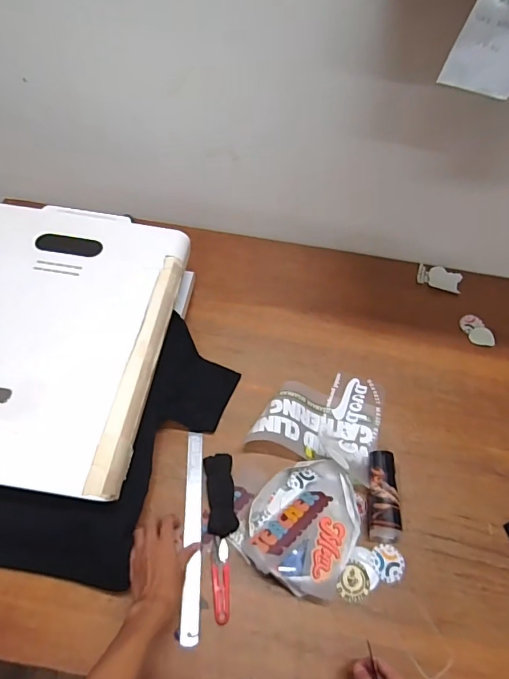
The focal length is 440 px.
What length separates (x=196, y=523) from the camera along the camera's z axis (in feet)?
2.42

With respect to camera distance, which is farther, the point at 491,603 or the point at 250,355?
the point at 250,355

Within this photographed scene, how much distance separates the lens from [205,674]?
0.61 meters

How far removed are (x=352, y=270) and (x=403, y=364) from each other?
27.7cm

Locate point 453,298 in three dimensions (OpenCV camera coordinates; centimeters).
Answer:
(47.0, -9.6, 103.2)

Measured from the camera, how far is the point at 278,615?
2.182ft

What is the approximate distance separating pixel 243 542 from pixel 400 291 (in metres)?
0.67

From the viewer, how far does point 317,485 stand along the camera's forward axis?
75.5 cm

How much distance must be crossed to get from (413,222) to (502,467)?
2.008 feet

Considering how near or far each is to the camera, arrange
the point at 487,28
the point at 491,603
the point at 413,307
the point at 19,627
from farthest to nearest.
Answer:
the point at 413,307 > the point at 491,603 > the point at 19,627 > the point at 487,28

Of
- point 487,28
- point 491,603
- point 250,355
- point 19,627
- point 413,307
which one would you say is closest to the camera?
point 487,28

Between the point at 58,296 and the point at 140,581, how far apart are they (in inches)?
18.37

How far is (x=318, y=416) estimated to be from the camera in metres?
0.84

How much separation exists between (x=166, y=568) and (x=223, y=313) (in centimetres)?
52.2

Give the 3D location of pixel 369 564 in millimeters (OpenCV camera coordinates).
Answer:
(187, 366, 709)

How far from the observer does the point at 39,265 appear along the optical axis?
777 millimetres

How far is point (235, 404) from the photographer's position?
2.778 feet

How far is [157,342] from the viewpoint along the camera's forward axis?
2.381 feet

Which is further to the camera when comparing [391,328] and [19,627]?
[391,328]

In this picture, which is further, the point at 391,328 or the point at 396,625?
the point at 391,328

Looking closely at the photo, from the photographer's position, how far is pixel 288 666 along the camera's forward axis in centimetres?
63.1

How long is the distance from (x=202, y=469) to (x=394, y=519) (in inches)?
13.03

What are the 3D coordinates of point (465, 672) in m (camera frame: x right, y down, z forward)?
(0.310, 0.489, 0.641)
